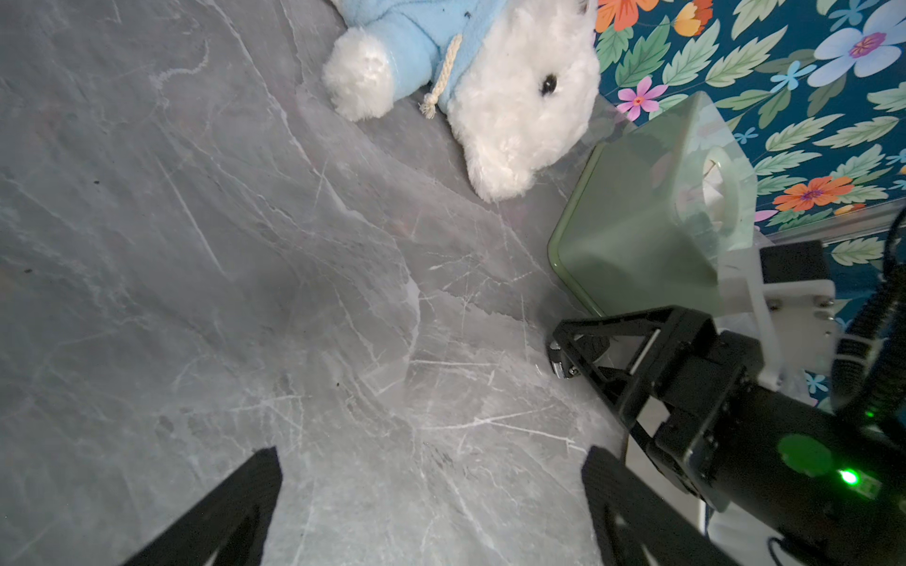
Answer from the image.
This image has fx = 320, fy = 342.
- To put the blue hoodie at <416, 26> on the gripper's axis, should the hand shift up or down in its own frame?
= up
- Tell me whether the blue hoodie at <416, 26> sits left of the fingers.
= Yes
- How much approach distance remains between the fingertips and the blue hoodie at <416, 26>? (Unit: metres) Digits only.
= 0.180
